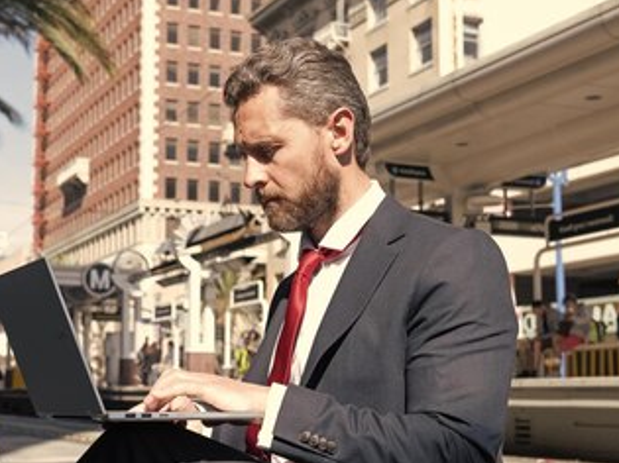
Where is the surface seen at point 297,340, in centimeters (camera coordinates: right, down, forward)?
(-2, 21, 224)

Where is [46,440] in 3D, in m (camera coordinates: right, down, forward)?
(-4.19, 3.33, 18.41)

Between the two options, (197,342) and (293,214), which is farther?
(197,342)

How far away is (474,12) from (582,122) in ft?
89.1

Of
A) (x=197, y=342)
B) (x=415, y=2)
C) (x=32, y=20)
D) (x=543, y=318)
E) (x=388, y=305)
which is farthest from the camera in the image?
(x=415, y=2)

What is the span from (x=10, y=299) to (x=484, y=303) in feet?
2.88

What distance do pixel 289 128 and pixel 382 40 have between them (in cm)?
4387

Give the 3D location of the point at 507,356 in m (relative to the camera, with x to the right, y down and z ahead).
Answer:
(0.34, 0.21, 1.98)

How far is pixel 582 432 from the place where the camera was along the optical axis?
13.8 m

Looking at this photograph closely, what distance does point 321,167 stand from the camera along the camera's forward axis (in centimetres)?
226

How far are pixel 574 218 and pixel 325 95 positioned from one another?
14829mm

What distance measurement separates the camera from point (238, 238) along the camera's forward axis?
26.6 meters

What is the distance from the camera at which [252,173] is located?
226 cm

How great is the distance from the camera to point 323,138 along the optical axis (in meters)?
2.24

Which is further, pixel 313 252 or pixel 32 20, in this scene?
pixel 32 20

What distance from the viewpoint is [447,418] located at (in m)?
1.86

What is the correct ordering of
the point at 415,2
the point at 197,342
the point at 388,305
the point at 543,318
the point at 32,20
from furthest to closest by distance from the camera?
the point at 415,2, the point at 197,342, the point at 543,318, the point at 32,20, the point at 388,305

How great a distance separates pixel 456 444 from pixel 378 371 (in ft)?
0.75

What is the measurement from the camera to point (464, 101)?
54.3 feet

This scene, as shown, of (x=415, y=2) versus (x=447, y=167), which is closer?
(x=447, y=167)

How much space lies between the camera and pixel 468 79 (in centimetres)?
1621

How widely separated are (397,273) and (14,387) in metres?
36.2

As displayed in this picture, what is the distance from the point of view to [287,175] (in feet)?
7.37
